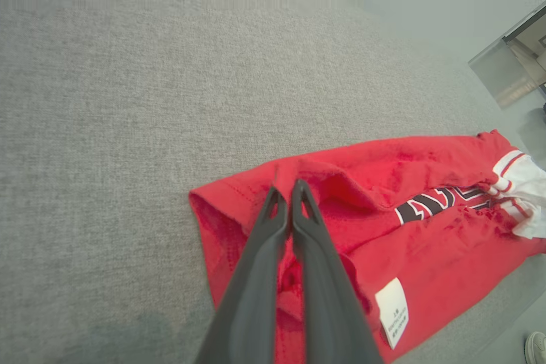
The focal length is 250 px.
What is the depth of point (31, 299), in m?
0.091
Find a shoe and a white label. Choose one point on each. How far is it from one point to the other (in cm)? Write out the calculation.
Shoe: pixel (539, 352), depth ~ 68.2 cm
White label: pixel (391, 296), depth ~ 15.2 cm
Difference across the image ~ 84.9 cm
Depth difference = 68.2 - 15.2 = 53.0 cm
Total distance = sqrt(difference across the image**2 + depth difference**2) = sqrt(84.9**2 + 53.0**2) = 100.1 cm
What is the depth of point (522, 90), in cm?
247.2
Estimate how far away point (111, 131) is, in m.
0.126
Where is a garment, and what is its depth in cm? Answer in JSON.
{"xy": [424, 211], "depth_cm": 20.4}
